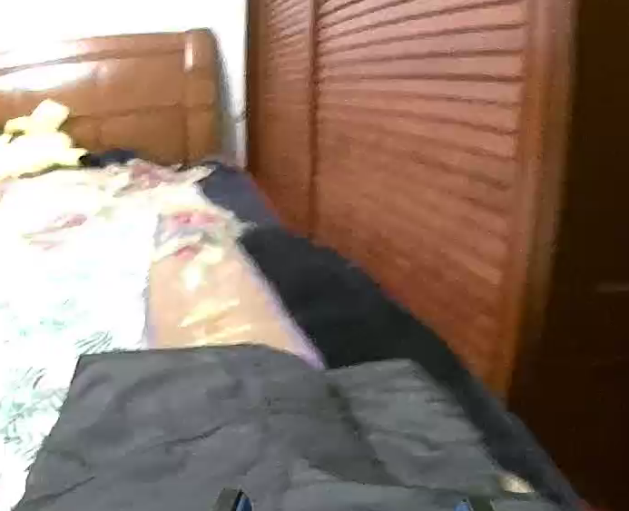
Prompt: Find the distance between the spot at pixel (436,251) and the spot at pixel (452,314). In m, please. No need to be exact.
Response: 0.08 m

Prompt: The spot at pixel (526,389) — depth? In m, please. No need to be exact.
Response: 0.46 m

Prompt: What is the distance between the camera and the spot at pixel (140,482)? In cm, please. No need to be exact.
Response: 25 cm

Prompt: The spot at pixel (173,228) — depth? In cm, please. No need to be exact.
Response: 90 cm

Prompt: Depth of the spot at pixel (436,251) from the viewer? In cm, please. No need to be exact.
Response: 62 cm

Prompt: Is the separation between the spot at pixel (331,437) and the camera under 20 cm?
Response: no

